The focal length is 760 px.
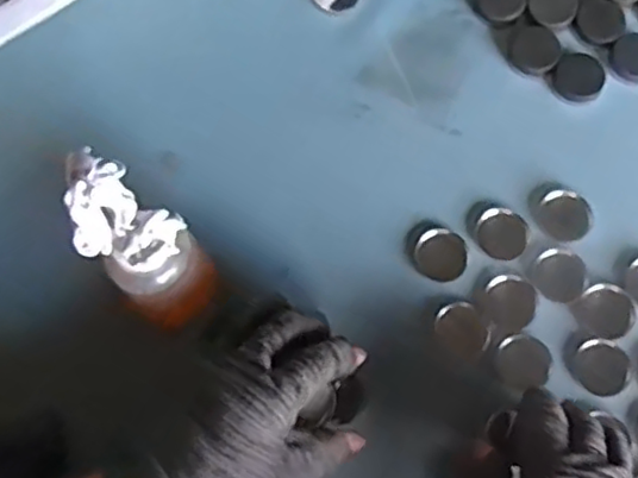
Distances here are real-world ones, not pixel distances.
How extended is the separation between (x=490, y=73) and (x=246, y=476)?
0.31 m

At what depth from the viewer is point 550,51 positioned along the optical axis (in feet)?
1.68

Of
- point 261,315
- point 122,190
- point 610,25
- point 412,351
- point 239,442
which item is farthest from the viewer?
point 610,25

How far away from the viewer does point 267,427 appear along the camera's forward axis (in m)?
0.39

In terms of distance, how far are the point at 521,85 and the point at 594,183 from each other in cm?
8.4

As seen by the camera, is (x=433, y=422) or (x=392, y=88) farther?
(x=392, y=88)

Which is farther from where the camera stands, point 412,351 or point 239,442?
point 412,351

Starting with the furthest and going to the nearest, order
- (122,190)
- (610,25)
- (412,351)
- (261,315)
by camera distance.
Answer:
(610,25), (412,351), (261,315), (122,190)

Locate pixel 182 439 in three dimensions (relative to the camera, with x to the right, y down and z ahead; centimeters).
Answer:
(-7.0, 10.4, 39.6)

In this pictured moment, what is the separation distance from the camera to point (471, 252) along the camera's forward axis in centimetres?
47.8

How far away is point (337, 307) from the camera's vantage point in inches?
18.69

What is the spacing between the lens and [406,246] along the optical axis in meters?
0.48

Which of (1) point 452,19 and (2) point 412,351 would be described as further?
(1) point 452,19

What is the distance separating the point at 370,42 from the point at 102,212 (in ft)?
0.86

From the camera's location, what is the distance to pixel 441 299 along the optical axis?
0.47 m

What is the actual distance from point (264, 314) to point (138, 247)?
100 millimetres

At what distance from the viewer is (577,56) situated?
19.89 inches

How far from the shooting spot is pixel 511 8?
1.705 ft

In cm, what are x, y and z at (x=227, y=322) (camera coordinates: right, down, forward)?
(-5.1, 4.7, 42.7)

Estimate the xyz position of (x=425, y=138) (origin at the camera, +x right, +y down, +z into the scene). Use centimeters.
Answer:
(7.1, -6.7, 50.5)

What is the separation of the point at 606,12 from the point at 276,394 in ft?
1.13

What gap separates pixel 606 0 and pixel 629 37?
0.03 m

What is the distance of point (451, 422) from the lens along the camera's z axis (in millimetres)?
447
